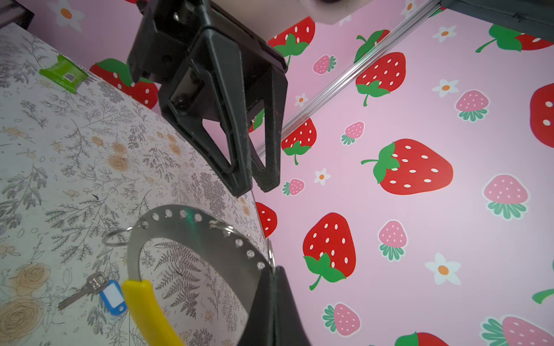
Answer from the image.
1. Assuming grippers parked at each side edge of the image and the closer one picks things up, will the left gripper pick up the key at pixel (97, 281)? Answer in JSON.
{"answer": "yes"}
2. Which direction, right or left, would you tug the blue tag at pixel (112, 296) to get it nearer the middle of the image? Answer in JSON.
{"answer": "right"}
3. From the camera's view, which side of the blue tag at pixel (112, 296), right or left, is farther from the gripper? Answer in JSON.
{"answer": "left"}
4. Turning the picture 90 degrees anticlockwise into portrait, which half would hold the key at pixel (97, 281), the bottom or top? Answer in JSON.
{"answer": "bottom"}
